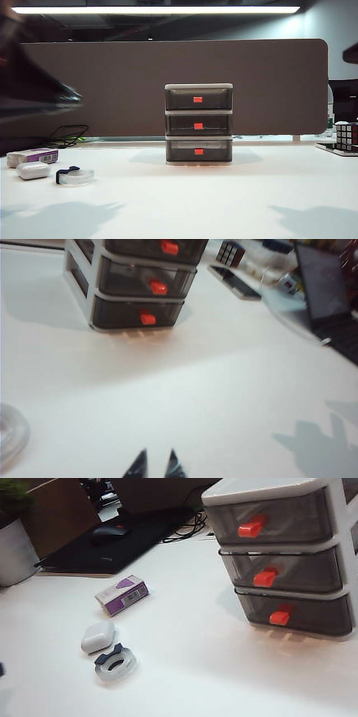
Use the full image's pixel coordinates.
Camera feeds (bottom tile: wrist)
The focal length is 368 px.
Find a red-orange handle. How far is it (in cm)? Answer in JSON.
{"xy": [264, 577], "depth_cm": 34.9}
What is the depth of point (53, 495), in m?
1.047
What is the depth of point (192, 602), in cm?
53.6
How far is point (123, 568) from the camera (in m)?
0.766
